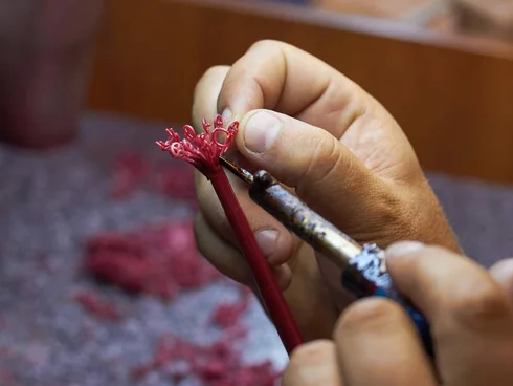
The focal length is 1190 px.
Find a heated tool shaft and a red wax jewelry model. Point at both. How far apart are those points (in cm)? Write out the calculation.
Heated tool shaft: at (330, 243), depth ≈ 46.1 cm
Red wax jewelry model: at (214, 172), depth ≈ 48.7 cm
Offset in the image plane ≈ 5.5 cm
Depth offset = 48.7 − 46.1 = 2.6 cm
Total distance = √(offset in the image plane² + depth offset²) = √(5.5² + 2.6²) = 6.1 cm
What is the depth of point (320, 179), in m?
0.509
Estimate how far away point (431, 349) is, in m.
0.434
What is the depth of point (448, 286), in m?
0.420
